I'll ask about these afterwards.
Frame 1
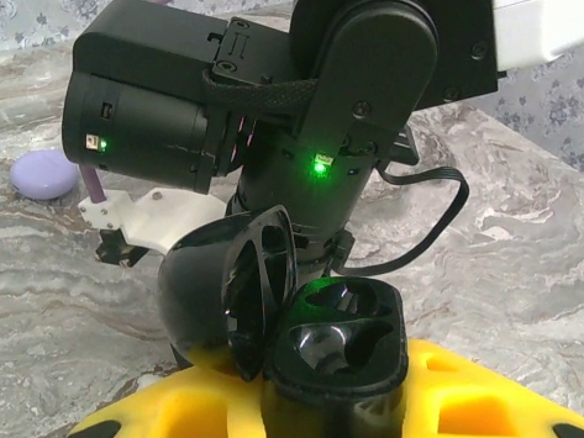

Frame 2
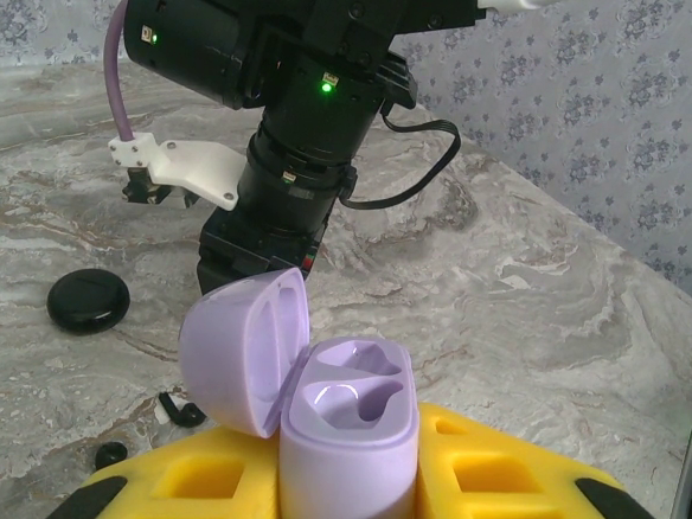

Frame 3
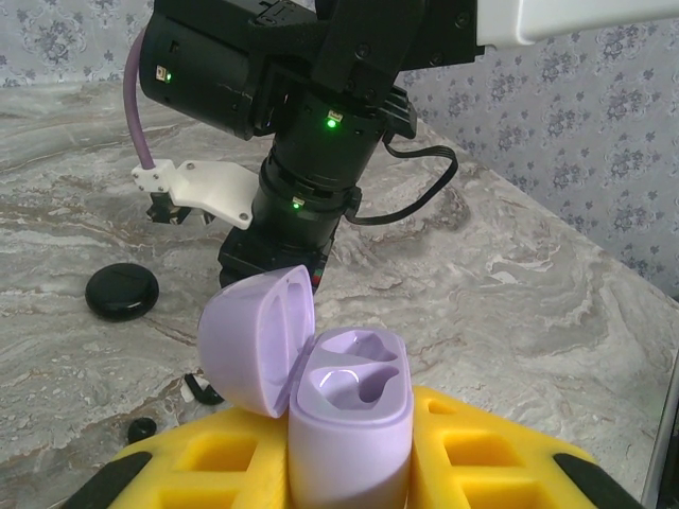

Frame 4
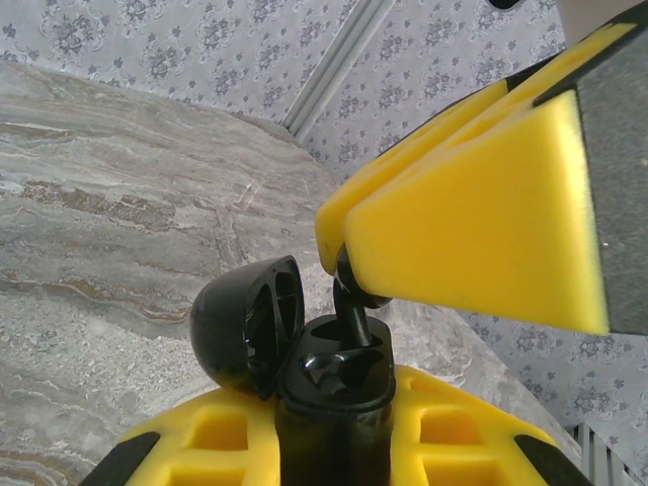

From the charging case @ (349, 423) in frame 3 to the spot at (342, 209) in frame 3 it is 207 mm.
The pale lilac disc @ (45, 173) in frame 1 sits 403 mm from the camera.
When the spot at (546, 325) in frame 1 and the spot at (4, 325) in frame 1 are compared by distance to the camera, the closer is the spot at (4, 325) in frame 1.
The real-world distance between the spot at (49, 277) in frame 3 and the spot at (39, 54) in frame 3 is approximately 329 mm.
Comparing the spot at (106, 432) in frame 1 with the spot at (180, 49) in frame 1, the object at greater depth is the spot at (180, 49) in frame 1.
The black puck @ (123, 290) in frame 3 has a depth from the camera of 303 mm.
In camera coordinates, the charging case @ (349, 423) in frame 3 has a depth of 60 mm.
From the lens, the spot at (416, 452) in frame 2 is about 66 mm away.
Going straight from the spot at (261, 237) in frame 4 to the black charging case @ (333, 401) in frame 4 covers 393 mm.
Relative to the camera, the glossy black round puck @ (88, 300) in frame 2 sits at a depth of 301 mm.
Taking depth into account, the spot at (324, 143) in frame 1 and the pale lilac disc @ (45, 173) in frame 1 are 311 mm apart.
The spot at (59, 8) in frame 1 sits 580 mm from the camera.
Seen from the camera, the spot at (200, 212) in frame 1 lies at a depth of 289 mm.
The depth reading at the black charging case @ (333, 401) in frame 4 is 62 mm.
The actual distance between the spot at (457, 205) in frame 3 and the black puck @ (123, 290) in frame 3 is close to 430 mm.
